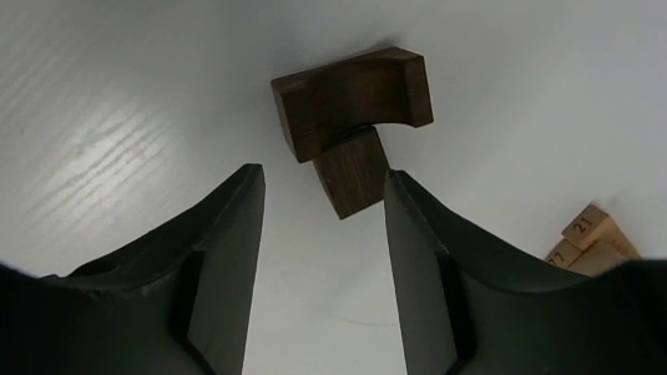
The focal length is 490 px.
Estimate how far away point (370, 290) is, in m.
0.25
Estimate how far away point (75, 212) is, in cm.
20.1
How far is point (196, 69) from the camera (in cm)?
19.8
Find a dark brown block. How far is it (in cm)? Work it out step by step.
Pixel: (353, 166)
Endpoints: (324, 187), (385, 157)
Size in the image = √((385 − 324)² + (187 − 157)²) = 68 px
Actual size ≈ 3.0 cm
Depth = focal length × actual size / size in the image = 490 × 3.0 / 68 = 21.6 cm
